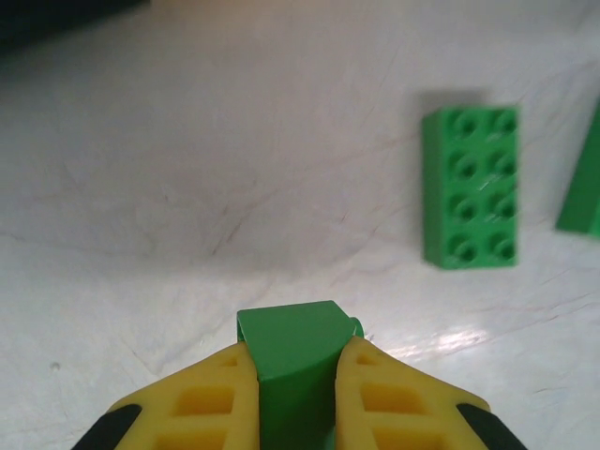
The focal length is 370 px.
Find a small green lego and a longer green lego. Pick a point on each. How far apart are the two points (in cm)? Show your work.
Small green lego: at (579, 216), depth ≈ 15.5 cm
Longer green lego: at (470, 141), depth ≈ 14.0 cm
Gap in the image plane ≈ 6.1 cm
Depth gap = 15.5 - 14.0 = 1.5 cm
Total distance = √(gap in the image plane² + depth gap²) = √(6.1² + 1.5²) = 6.3 cm
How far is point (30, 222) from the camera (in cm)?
15.1
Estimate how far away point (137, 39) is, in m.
0.148
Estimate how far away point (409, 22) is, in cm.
15.4
